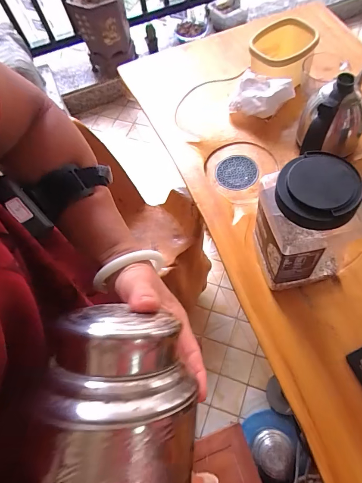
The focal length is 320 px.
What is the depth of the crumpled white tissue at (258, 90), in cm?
69.5
